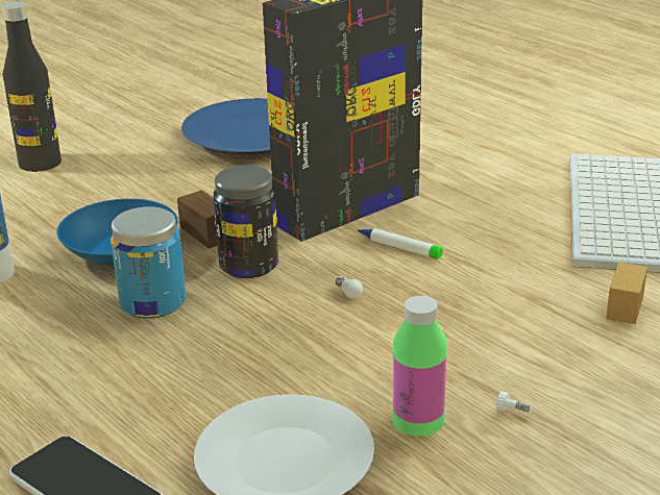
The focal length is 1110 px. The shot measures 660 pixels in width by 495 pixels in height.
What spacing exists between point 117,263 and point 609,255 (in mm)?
572

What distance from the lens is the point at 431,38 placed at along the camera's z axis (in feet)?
6.751

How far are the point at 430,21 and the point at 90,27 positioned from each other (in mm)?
653

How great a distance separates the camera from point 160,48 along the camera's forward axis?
2.032 m

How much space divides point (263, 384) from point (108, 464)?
0.606 ft

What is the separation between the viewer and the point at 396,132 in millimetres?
1420

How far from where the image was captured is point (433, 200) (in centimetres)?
147.9

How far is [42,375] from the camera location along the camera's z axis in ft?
3.785

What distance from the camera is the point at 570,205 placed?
1.450 m

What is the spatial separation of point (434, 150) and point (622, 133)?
29.3cm

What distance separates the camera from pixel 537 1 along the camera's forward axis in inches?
88.35

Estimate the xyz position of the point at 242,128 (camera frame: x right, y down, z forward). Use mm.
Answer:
(-133, -181, 1693)

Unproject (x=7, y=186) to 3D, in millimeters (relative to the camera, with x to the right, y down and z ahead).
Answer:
(-443, -85, 1545)

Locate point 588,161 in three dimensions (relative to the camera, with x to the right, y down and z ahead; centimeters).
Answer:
(36.1, -12.1, 153.7)

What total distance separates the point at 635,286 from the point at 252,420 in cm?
44.7

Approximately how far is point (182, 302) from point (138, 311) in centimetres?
5.2

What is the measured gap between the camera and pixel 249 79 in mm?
1886

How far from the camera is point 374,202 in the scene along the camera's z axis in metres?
1.444
